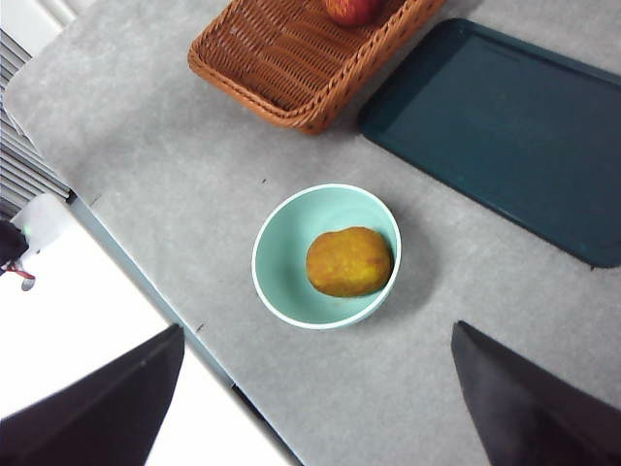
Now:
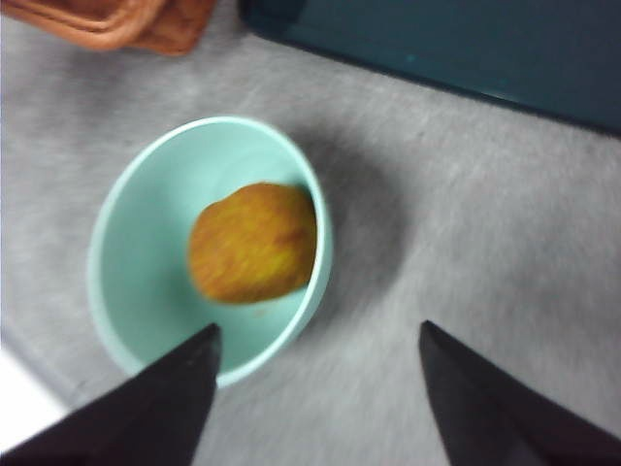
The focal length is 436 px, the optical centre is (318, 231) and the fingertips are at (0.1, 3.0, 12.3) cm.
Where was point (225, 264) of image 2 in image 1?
[334, 266]
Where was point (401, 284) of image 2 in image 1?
[428, 307]
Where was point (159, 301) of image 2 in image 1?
[280, 280]
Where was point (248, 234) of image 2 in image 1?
[352, 253]
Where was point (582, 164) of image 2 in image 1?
[547, 263]
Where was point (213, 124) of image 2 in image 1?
[343, 188]
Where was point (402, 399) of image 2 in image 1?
[416, 372]
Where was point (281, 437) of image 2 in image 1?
[335, 381]
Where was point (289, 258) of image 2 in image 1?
[372, 272]
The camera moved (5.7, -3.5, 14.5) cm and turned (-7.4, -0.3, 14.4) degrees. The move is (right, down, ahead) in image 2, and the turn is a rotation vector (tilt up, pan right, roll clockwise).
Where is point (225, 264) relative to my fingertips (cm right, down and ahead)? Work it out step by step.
Same point in image 1: (334, 266)
Lens distortion: small
Without the rotation = (334, 266) rotated by (7.4, 0.3, -14.4) degrees = (337, 205)
Shift in x = 337 − 225 = 112 px
Pixels from centre = 337 − 318 = 19 px
Depth = (focal length × move right − pixels from centre × move ahead) ÷ shift = (436 × 5.7 − 19 × 14.5) ÷ 112 = (2485.2 − 275.5) ÷ 112 = 2209.7 ÷ 112 = 19.7 cm
Right of the camera = (x − centre x) × depth ÷ focal length = (225 − 318) × 19.7 ÷ 436 = -4.2 cm
Down from the camera = (y − centre y) × depth ÷ focal length = (264 − 231) × 19.7 ÷ 436 = 1.5 cm
From the fingertips = (right, down, depth) − fingertips = (-4.2, 1.5, 19.7) − (0.1, 3.0, 12.3) = (-4.3, -1.5, 7.4) cm
Between the fingers? no
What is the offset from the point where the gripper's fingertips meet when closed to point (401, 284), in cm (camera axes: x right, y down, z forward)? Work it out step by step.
Same point in image 1: (428, 307)
Lens distortion: small
Without the rotation = (428, 307) rotated by (7.4, 0.3, -14.4) degrees = (438, 221)
Shift in y = 221 − 284 = -63 px
Pixels from centre = 221 − 231 = -10 px
Depth = (focal length × move down − pixels from centre × move ahead) ÷ shift = (436 × (-3.5) − (-10) × 14.5) ÷ (-63) = (-1526 − (-145)) ÷ (-63) = -1381 ÷ (-63) = 21.9 cm
Right of the camera = (x − centre x) × depth ÷ focal length = (401 − 318) × 21.9 ÷ 436 = 4.2 cm
Down from the camera = (y − centre y) × depth ÷ focal length = (284 − 231) × 21.9 ÷ 436 = 2.7 cm
From the fingertips = (right, down, depth) − fingertips = (4.2, 2.7, 21.9) − (0.1, 3.0, 12.3) = (4.1, -0.3, 9.6) cm
Between the fingers? no
